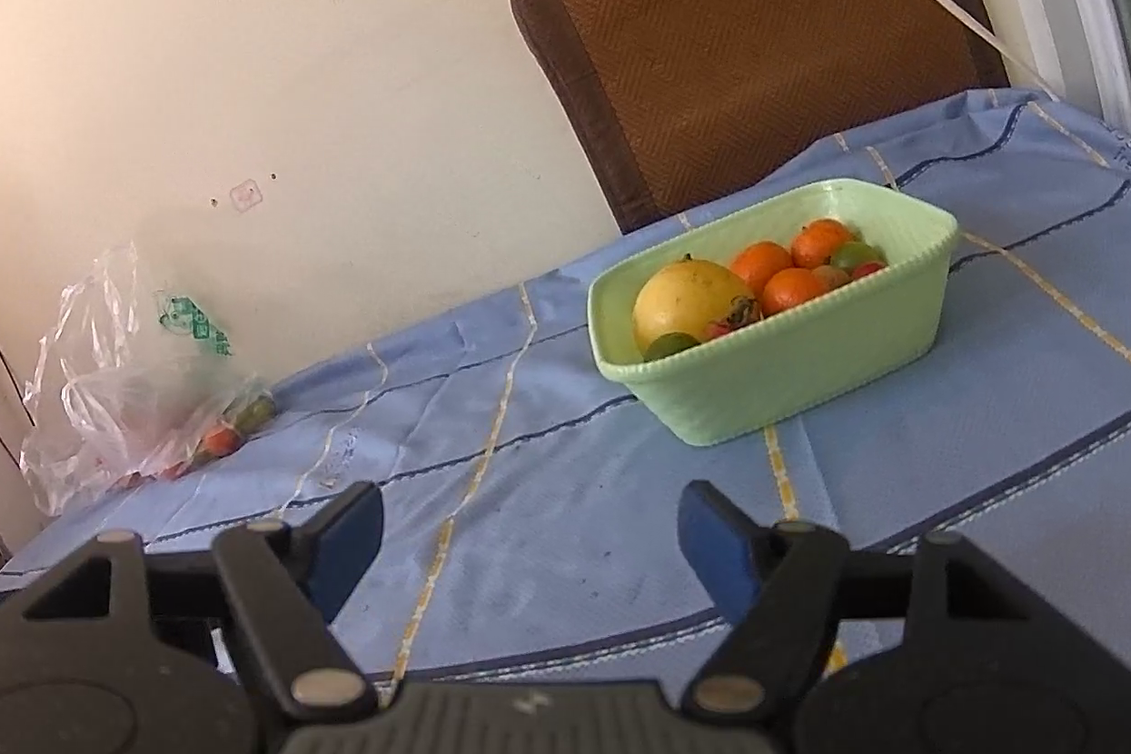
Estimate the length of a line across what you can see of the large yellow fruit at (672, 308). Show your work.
Actual size ≈ 5.7 cm
Endpoints: (633, 325), (741, 279)
Apparent size = √((741 − 633)² + (325 − 279)²) = 117 px
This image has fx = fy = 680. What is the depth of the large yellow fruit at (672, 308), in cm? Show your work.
Distance = focal length × actual size / apparent size = 680 × 5.7 / 117 = 33.1 cm
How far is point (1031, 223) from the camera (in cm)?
31.3
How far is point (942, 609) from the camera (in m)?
0.06
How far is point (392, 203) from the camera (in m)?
0.62
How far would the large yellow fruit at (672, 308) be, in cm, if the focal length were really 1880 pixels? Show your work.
Distance = focal length × actual size / apparent size = 1880 × 5.7 / 117 = 91.6 cm
